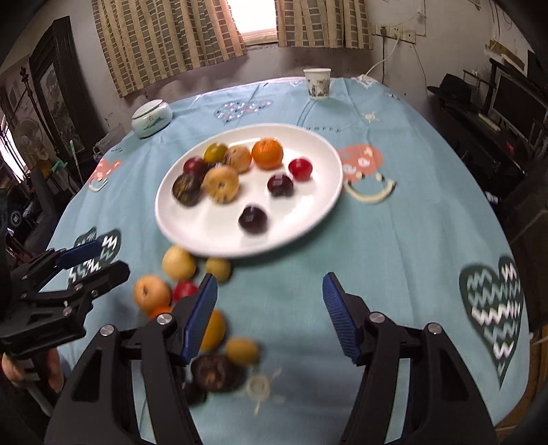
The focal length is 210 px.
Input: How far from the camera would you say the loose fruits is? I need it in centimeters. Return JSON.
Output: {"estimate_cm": 20.2}
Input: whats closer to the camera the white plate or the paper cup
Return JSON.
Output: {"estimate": "white plate"}
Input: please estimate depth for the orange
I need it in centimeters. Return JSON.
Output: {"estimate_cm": 27.9}
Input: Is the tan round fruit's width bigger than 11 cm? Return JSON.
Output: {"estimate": false}
